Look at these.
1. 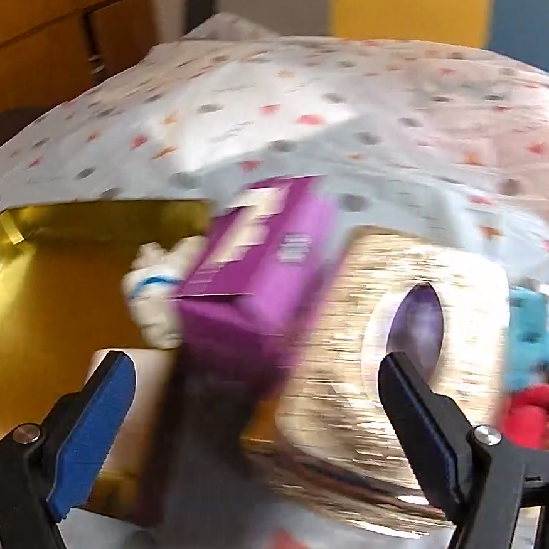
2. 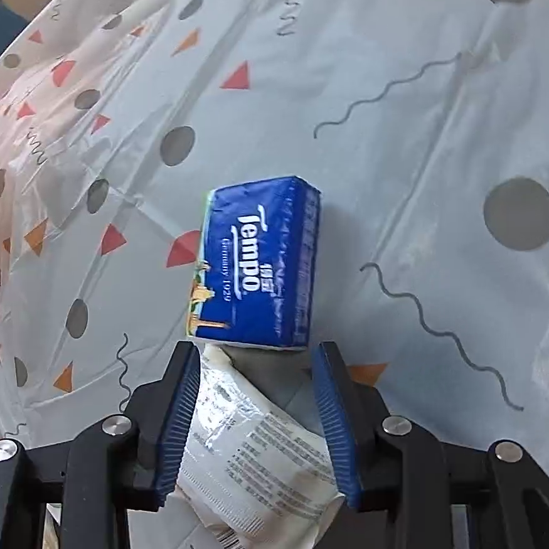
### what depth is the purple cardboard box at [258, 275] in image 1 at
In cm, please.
17.6

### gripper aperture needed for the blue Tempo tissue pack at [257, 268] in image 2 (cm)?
5.3

